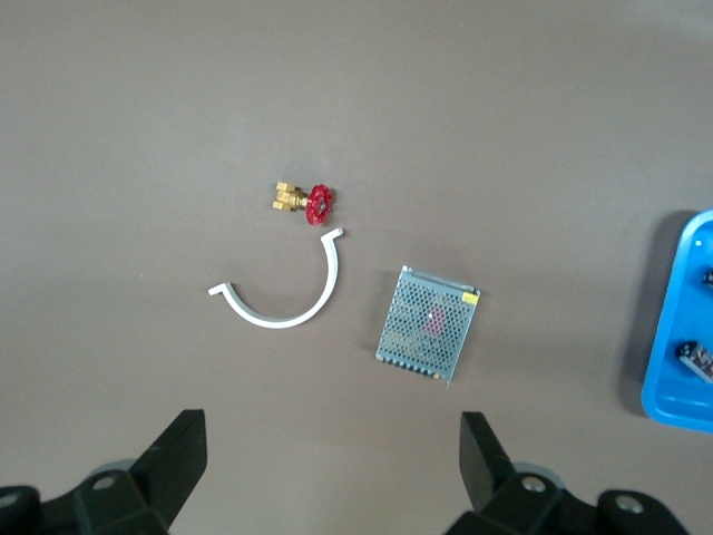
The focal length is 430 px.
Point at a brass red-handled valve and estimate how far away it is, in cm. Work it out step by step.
Pixel: (291, 200)
Edges: (273, 202), (331, 205)
Size in the image = sqrt((331 - 273)^2 + (205 - 202)^2) = 58 px
Physical size: about 7.6 cm
Distance = focal length * physical size / size in the image = 430 * 7.6 / 58 = 56.3 cm
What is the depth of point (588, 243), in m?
0.54
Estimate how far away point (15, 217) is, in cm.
62.8
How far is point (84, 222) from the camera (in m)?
0.62
